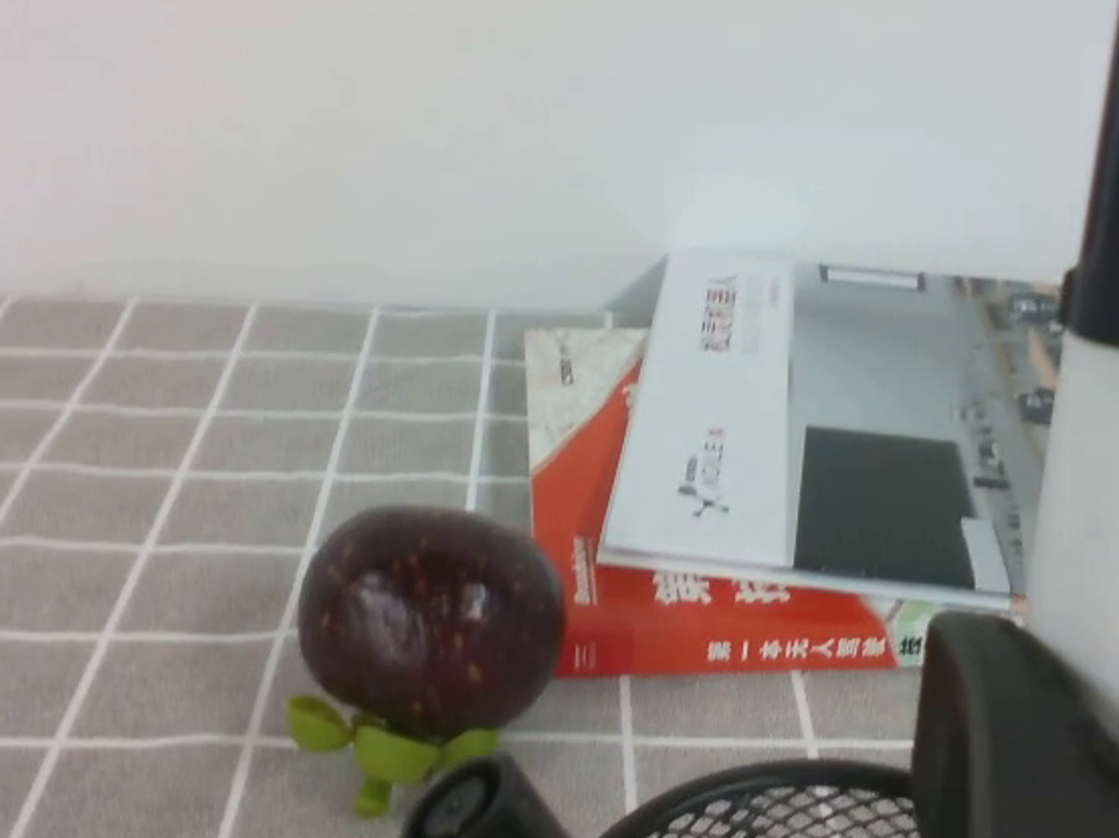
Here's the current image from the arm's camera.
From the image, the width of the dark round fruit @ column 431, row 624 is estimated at 62 mm.
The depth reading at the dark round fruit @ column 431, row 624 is 294 mm.
